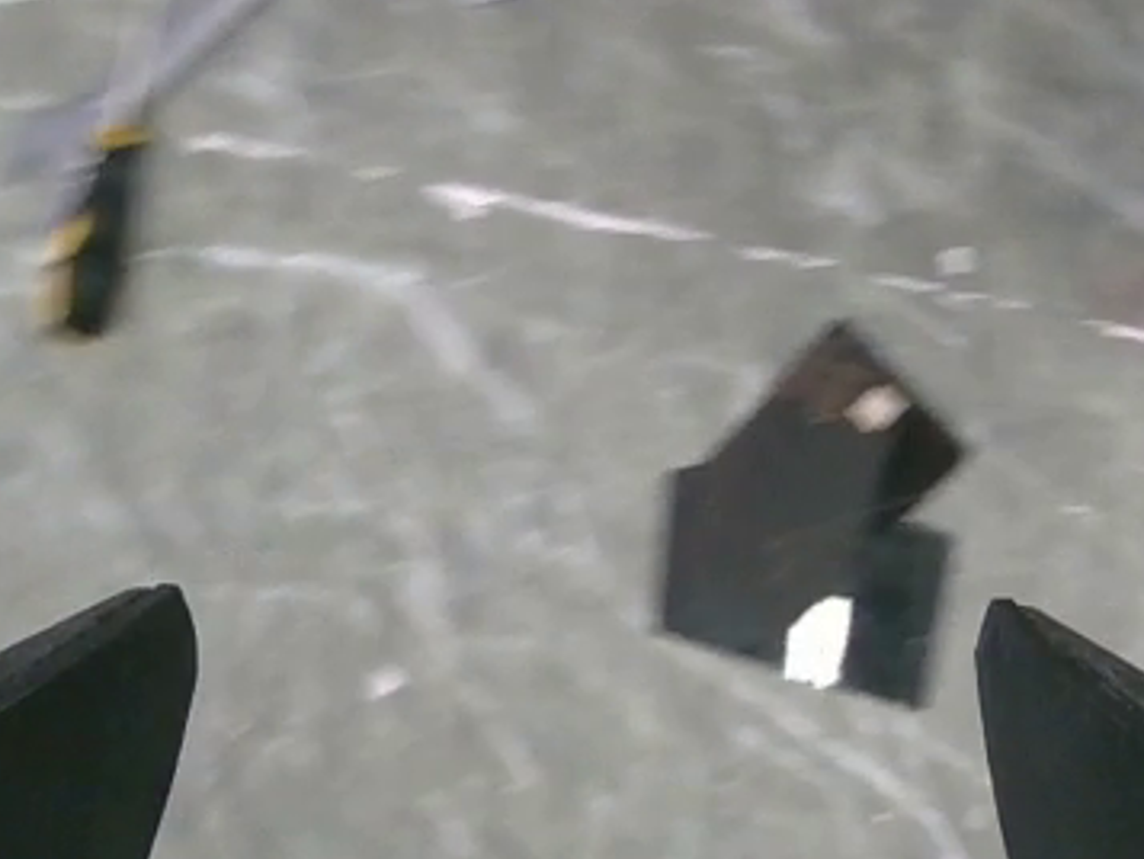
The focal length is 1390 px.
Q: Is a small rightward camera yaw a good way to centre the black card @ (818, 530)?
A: yes
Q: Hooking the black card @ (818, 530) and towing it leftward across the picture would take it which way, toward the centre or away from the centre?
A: toward the centre
